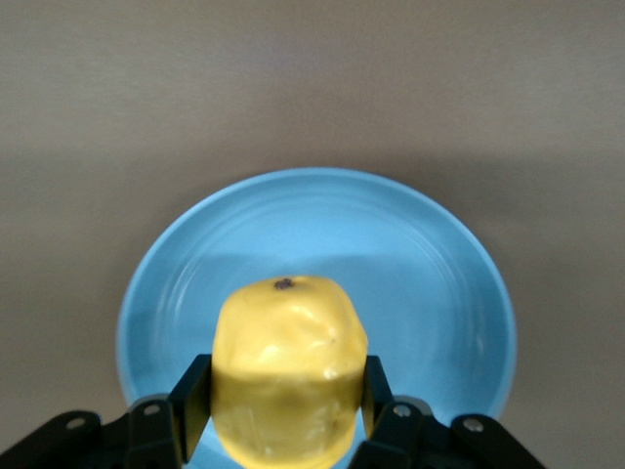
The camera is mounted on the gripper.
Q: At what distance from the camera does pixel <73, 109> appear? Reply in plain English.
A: From the viewpoint of this photo, pixel <73, 109> is 18.8 cm away.
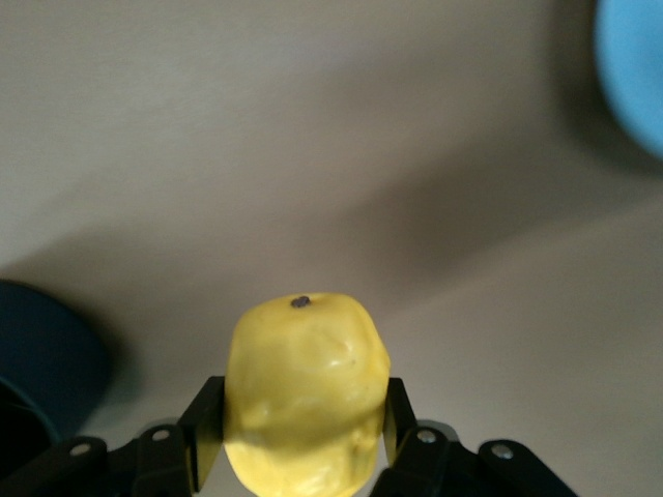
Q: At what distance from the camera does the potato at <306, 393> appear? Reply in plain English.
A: From the viewpoint of this photo, the potato at <306, 393> is 12.8 cm away.
